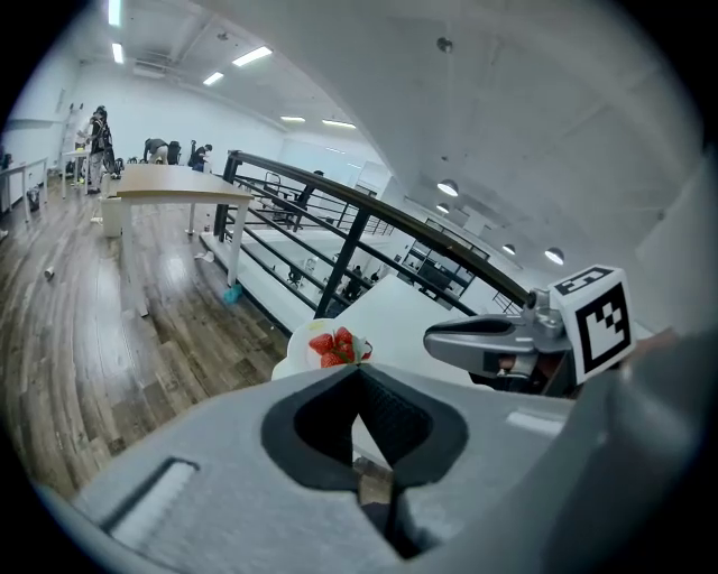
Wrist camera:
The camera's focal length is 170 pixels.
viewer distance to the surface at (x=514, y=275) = 630.4 cm
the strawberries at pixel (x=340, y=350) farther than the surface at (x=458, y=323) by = 5.4 cm
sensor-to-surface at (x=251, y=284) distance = 126.1 cm
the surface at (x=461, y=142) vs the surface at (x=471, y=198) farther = the surface at (x=471, y=198)
